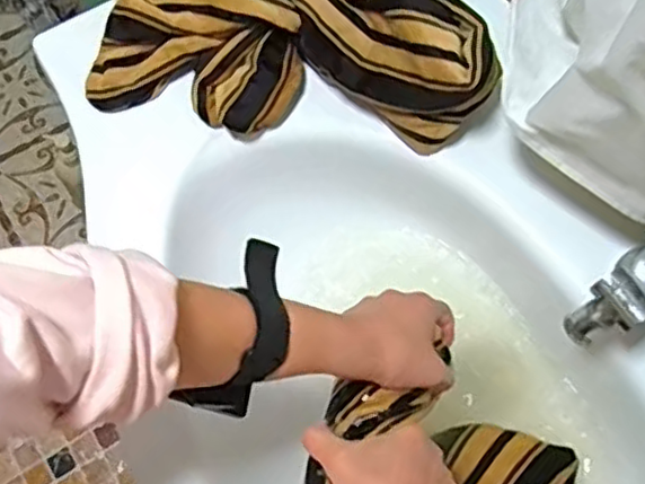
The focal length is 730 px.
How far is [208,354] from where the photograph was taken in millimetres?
405

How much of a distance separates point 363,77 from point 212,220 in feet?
0.630

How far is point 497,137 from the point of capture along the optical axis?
692mm

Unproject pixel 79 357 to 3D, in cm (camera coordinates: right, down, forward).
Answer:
(-11.2, 5.3, 33.3)

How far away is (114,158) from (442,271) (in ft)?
1.152

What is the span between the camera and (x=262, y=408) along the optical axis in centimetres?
59.8

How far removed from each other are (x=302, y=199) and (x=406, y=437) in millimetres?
287

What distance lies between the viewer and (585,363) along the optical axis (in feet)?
2.165

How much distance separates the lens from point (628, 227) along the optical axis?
0.670 metres

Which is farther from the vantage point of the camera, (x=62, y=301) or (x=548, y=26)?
(x=548, y=26)

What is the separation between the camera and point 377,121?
0.702 m

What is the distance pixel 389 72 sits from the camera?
2.078 feet

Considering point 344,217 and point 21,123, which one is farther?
point 21,123

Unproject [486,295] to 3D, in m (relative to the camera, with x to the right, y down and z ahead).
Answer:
(0.163, 0.053, 0.742)

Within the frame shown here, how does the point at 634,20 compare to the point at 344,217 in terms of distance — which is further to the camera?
the point at 344,217

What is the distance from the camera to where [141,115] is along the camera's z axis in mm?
750

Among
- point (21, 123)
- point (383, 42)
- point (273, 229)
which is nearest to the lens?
point (383, 42)

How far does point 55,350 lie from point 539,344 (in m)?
0.524

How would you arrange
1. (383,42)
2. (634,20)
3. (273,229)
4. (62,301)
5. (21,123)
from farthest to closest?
(21,123), (273,229), (383,42), (634,20), (62,301)

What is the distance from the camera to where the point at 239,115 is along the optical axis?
66.1 centimetres

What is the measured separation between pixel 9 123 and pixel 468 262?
140.5 cm

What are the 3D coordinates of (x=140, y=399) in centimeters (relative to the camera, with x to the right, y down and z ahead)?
(-9.0, 7.8, 35.9)

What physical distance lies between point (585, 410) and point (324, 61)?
0.407m
